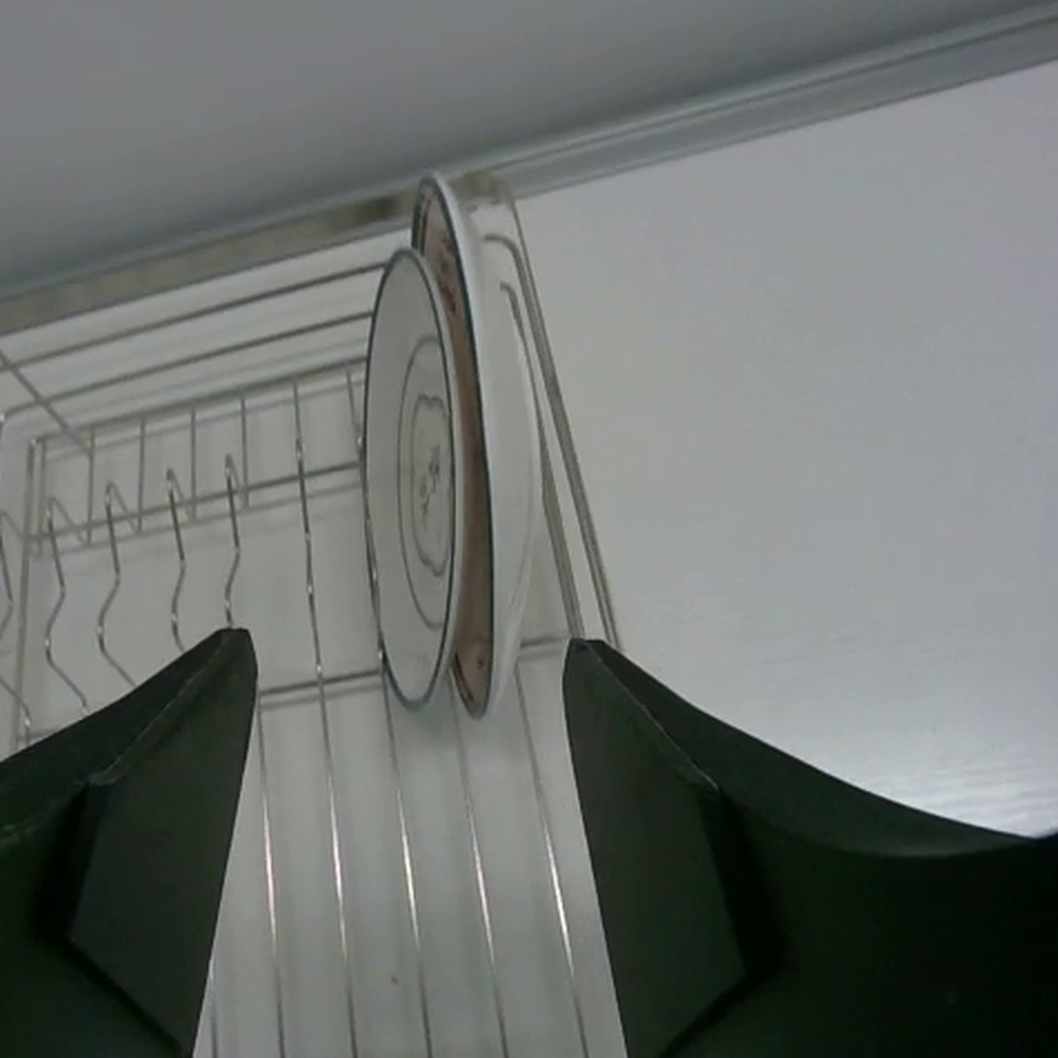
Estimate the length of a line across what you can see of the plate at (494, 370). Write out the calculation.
Physical size ≈ 14.4 cm
Edge pixels: (463, 206), (508, 678)
Apparent size = √((508 - 463)² + (678 - 206)²) = 474 px
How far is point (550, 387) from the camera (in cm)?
45.8
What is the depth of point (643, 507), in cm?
42.3
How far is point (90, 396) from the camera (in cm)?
53.0
